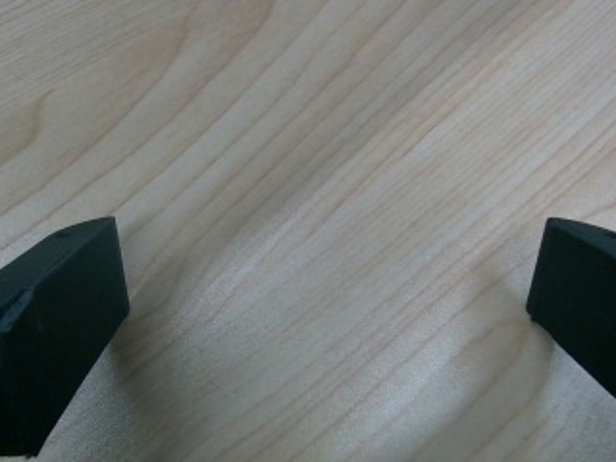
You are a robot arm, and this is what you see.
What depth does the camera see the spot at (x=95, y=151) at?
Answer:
103 millimetres.
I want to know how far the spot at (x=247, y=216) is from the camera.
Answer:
96 millimetres.
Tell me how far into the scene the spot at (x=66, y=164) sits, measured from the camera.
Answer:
101 millimetres.
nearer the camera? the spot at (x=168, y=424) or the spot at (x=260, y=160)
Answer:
The spot at (x=168, y=424).
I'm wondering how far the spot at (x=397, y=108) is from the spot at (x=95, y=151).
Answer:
78 millimetres.
